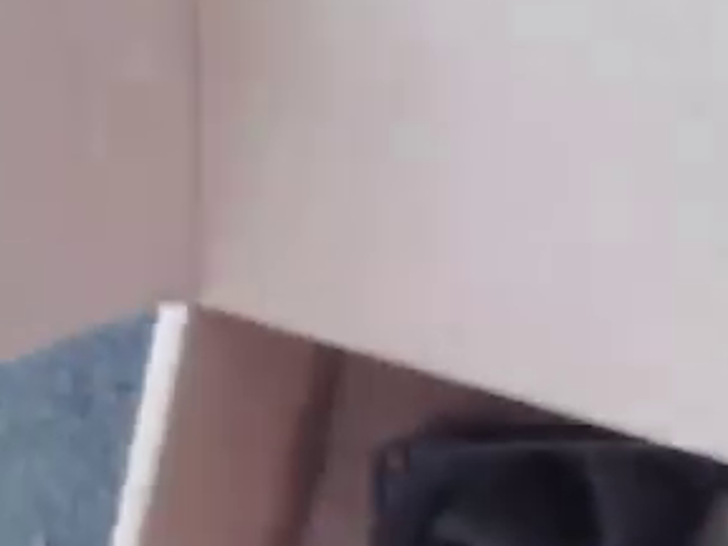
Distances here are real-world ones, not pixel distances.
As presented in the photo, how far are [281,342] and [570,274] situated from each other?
9.3 cm

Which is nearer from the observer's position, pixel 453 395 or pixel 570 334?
pixel 570 334

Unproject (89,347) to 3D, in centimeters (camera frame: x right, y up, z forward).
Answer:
(-7.1, -1.9, 35.6)

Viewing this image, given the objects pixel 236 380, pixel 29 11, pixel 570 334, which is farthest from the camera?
pixel 236 380

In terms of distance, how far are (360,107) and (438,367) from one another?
0.04 metres

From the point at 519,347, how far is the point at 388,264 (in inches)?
0.98

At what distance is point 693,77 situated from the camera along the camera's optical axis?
7.73 inches

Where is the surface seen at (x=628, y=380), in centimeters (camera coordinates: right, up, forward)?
(4.1, -1.7, 21.5)

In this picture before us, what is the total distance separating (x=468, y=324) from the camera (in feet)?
0.73

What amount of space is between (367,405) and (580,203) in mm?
135

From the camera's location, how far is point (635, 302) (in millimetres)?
211

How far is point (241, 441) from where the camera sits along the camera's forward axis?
286 mm

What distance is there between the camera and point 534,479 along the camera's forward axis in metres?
0.29

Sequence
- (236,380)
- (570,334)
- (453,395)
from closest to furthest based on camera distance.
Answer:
(570,334)
(236,380)
(453,395)

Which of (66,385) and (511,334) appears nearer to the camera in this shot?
(511,334)

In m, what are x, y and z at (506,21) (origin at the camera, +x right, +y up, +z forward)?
(0.021, 0.037, 0.203)

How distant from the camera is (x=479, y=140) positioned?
21.1cm

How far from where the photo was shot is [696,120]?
198mm

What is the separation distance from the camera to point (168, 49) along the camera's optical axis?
21.5cm

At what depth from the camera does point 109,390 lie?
35.5 cm

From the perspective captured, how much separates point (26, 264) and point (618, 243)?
0.09 metres

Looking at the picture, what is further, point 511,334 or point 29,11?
point 511,334
